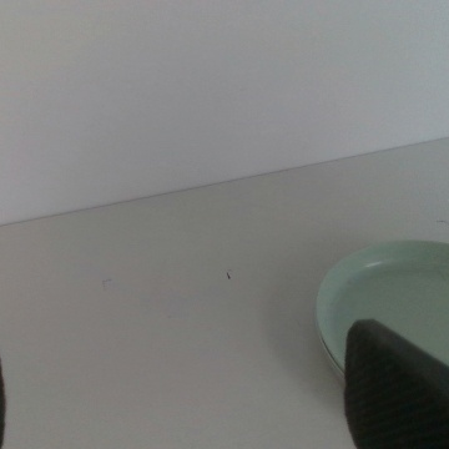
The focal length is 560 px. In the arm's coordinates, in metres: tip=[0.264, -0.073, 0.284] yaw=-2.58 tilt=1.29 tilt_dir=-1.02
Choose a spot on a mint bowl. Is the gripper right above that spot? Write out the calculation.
Mint bowl: pixel (440, 313)
Going straight down, the gripper lands: below the image
Gap right in the image ≈ 0.239 m
Gap up in the image ≈ 0.267 m
Image right, in the arm's axes = (cos(yaw), sin(yaw)) = (cos(-2.58), sin(-2.58)) = (-0.846, -0.533)
Image up, in the arm's axes = (-sin(yaw), cos(yaw)) = (0.533, -0.846)
Move = gap right * image right + gap up * image up = 0.239 * (-0.846, -0.533) + 0.267 * (0.533, -0.846) = (-0.060, -0.353) m
Goal = tip + move = (0.264, -0.073) + (-0.060, -0.353) = (0.204, -0.426) m
Distance to move = sqrt((-0.060)^2 + (-0.353)^2) = 0.358 m
Lined up (within 0.02 m)? 0.358 >= 0.02, so no
